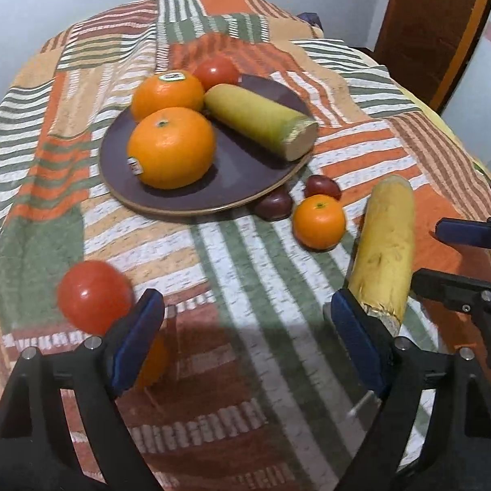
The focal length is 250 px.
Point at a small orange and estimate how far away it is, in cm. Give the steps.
Location: (319, 217)
Endpoints: (292, 222), (346, 222)
Apparent size = 346 - 292 = 54 px
Physical size: about 3.3 cm
Depth = focal length * physical size / apparent size = 250 * 3.3 / 54 = 15.3 cm
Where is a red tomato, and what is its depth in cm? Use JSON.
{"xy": [93, 294], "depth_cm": 10.8}
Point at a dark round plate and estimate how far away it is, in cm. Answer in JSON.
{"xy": [244, 171], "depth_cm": 18.1}
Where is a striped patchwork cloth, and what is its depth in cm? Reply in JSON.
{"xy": [260, 383], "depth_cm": 10.7}
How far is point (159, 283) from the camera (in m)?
0.141
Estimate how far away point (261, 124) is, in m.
0.162
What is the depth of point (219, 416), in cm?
9.8
